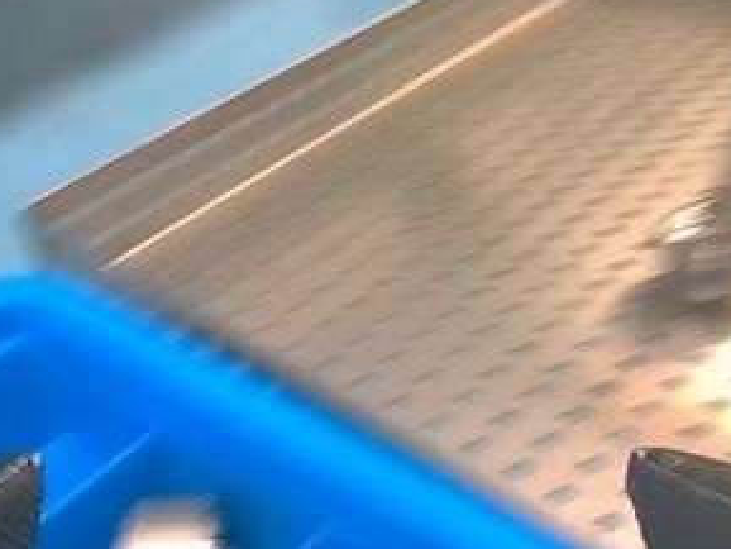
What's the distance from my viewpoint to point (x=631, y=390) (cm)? 31.5 cm
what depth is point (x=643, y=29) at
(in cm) 52.9 cm
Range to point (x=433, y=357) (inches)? 13.0 in
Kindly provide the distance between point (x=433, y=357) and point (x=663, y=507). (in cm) 23.0 cm
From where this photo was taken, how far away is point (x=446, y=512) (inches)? 8.0 in
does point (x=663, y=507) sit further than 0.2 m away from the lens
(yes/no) no
